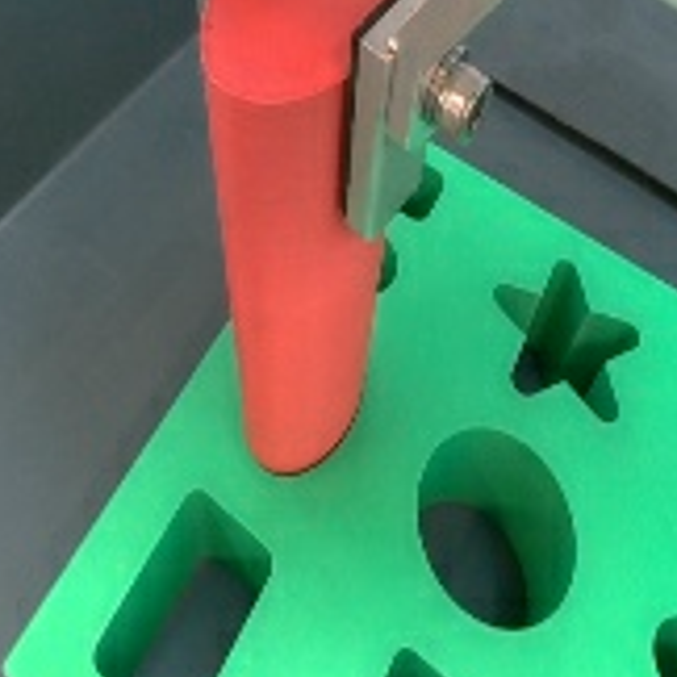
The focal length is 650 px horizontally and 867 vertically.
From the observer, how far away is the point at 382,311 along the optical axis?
26.7cm

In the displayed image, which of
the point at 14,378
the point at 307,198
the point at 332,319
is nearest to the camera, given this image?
the point at 307,198

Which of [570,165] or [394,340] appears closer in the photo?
[394,340]

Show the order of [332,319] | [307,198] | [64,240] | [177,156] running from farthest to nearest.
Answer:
[177,156] → [64,240] → [332,319] → [307,198]

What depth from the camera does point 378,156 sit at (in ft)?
0.392

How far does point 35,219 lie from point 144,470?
6.42 inches

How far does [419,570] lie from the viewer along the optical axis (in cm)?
22.6

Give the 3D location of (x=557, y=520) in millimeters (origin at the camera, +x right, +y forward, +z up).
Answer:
(78, 249, -49)

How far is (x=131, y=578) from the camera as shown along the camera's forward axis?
0.214 metres

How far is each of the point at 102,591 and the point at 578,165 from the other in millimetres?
307

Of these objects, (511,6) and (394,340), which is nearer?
(394,340)

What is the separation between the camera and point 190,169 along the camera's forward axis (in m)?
0.358

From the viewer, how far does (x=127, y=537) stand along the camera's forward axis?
0.219m

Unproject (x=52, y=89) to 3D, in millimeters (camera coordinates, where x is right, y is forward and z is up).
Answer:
(-155, 333, 101)

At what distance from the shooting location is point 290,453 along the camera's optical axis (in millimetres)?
215

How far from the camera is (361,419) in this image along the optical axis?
247 mm

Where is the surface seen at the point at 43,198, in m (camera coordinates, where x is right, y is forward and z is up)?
(-0.162, 0.341, 0.057)

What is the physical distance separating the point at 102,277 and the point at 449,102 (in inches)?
9.99

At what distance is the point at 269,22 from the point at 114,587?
0.510ft

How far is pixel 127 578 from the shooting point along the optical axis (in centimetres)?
21.4

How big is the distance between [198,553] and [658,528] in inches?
6.57

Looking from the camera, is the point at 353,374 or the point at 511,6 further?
the point at 511,6

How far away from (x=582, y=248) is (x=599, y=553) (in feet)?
0.336
